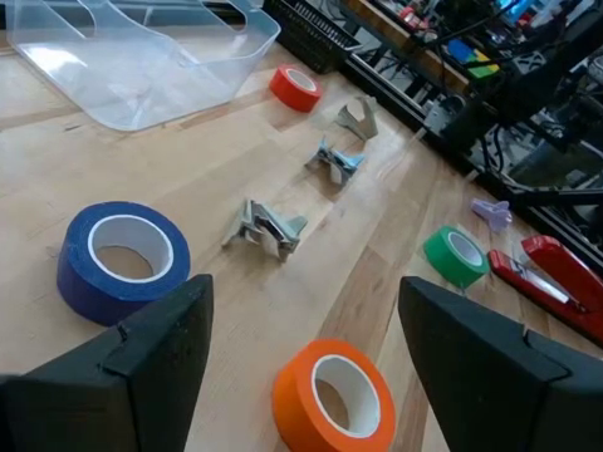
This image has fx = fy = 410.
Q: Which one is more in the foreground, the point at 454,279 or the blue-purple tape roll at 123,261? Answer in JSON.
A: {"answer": "blue-purple tape roll at 123,261"}
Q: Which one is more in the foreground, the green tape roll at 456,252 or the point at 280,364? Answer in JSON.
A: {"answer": "point at 280,364"}
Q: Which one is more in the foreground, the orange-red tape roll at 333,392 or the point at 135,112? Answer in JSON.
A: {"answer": "orange-red tape roll at 333,392"}
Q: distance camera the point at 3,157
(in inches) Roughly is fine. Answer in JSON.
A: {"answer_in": 9}
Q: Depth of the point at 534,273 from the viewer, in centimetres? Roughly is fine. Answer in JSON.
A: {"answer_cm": 53}
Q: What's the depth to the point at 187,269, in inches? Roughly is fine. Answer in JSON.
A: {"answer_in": 8}
